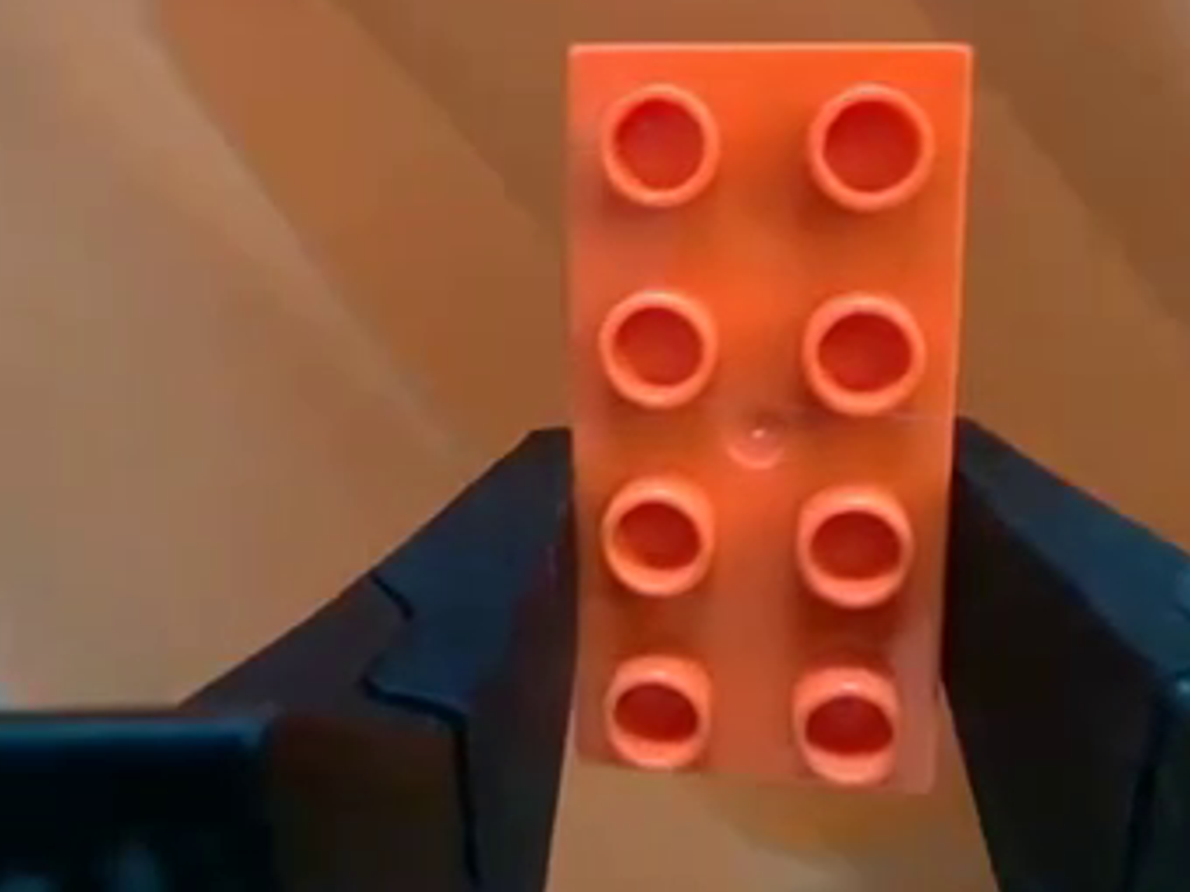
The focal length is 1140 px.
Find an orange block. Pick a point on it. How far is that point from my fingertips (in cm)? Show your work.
Where the fingertips would meet: at (744, 476), depth ~ 10.9 cm
Orange block: at (768, 155), depth ~ 8.8 cm
Ahead = object depth - fingertip depth = 8.8 - 10.9 = -2.1 cm
Right of the fingertips ~ 0.0 cm
Down from the fingertips ~ -2.8 cm
Straight-line distance = sqrt(ahead**2 + right**2 + down**2) = sqrt((-2.1)**2 + 0.0**2 + (-2.8)**2) = 3.5 cm
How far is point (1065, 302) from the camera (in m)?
0.143
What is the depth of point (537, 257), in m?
0.147
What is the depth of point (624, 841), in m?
0.180
